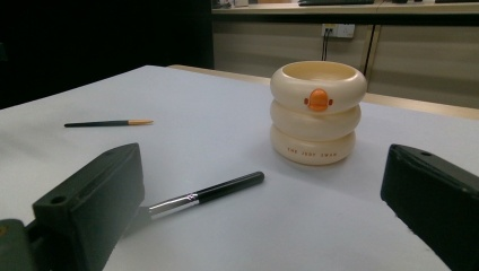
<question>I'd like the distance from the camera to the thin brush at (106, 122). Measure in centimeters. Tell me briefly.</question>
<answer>Its depth is about 39.8 cm.</answer>
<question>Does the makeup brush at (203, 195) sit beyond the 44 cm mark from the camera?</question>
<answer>no</answer>
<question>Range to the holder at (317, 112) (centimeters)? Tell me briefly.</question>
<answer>About 24.1 cm.</answer>
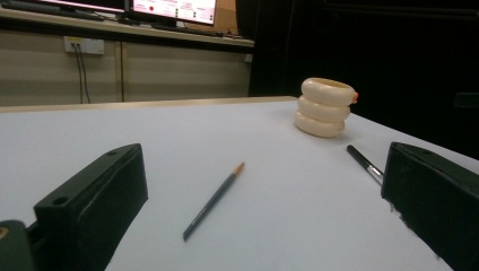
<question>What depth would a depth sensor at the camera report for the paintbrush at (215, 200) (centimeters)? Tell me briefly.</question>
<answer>The paintbrush at (215, 200) sits about 25.4 cm away.</answer>
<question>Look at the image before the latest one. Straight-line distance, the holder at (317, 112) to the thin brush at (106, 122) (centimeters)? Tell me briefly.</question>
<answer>Around 33.3 cm.</answer>
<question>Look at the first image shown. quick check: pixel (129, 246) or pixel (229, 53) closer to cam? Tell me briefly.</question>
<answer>That would be pixel (129, 246).</answer>
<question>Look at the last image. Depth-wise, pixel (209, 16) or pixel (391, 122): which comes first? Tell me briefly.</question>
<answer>pixel (391, 122)</answer>
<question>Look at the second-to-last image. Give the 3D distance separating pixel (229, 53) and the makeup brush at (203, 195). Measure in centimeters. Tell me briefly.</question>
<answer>My estimate is 174.8 cm.</answer>
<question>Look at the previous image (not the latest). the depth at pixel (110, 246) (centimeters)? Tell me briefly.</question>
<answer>It's roughly 6.8 cm from the lens.</answer>
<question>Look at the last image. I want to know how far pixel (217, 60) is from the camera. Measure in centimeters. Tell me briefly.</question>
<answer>Maybe 179.4 cm.</answer>
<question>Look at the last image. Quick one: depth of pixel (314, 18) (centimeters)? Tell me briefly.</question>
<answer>I'd estimate 138.8 cm.</answer>
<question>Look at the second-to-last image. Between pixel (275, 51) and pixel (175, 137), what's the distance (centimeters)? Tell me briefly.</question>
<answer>144.3 cm</answer>
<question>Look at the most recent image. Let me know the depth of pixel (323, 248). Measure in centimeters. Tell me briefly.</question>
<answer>Its depth is about 22.2 cm.</answer>
